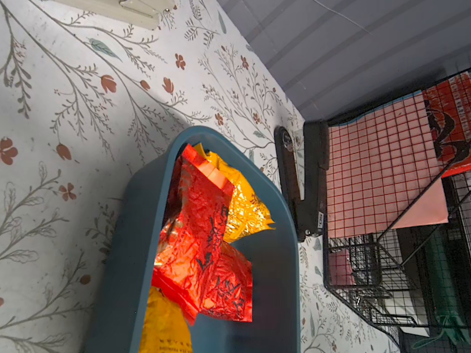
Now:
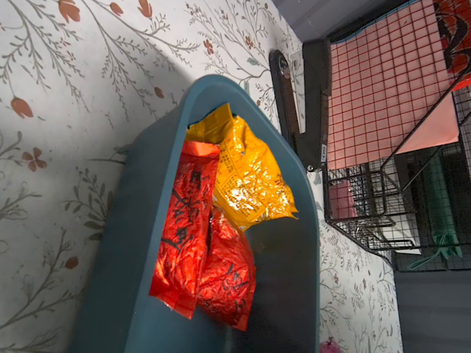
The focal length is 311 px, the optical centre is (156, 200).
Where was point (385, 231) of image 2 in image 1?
[387, 306]
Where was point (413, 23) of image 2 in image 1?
[406, 115]
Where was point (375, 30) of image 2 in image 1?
[373, 117]
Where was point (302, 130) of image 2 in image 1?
[302, 197]
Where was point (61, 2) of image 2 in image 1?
[103, 77]
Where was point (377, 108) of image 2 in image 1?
[374, 185]
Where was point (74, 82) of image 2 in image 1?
[105, 137]
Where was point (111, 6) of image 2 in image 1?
[141, 82]
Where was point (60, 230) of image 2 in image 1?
[79, 251]
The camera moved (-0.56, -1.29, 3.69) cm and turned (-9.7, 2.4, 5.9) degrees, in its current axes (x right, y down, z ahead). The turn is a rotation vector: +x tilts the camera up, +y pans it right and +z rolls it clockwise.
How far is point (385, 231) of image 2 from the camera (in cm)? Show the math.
Same point in image 1: (387, 306)
Lens distortion: small, but non-square pixels can throw off triangulation
Depth by eye ≈ 52.2 cm
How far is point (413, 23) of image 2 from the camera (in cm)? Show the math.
Same point in image 1: (406, 115)
Lens distortion: small, but non-square pixels can throw off triangulation
Depth by eye ≈ 41.6 cm
